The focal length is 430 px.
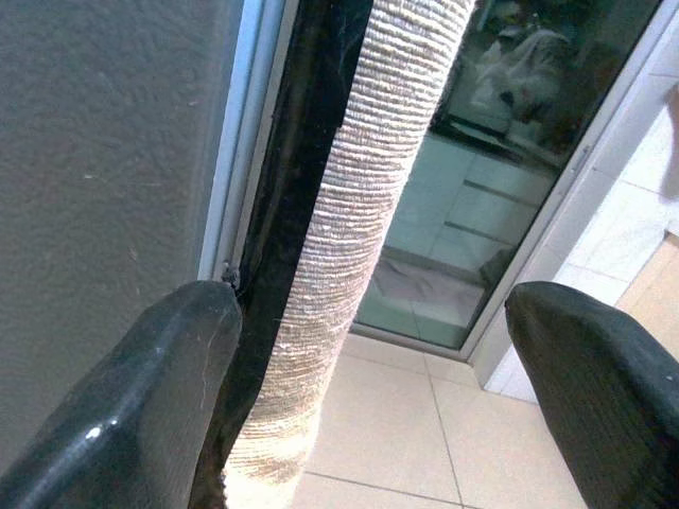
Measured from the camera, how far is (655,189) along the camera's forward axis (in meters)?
1.050

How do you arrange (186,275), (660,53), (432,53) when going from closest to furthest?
(432,53) < (186,275) < (660,53)

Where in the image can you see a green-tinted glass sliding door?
(510, 159)

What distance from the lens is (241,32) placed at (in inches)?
3.21

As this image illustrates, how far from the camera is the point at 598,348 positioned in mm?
66

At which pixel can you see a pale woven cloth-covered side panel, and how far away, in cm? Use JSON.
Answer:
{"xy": [372, 192], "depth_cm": 8.5}

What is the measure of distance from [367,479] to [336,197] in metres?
1.059

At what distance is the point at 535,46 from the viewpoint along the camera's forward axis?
101.9 cm

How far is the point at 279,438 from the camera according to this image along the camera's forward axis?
0.374ft

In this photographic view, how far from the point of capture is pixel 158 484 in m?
0.060

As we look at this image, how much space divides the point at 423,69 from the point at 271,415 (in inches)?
3.30

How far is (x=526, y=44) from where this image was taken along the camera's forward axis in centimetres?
101.5

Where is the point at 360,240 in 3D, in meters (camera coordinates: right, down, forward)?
(0.003, -0.003, 0.091)

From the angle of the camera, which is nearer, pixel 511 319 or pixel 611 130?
pixel 511 319

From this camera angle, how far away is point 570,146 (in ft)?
3.720

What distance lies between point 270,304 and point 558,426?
2.40 inches

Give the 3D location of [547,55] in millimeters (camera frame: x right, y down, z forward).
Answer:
(488, -490, 1026)

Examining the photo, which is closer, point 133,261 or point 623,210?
point 133,261
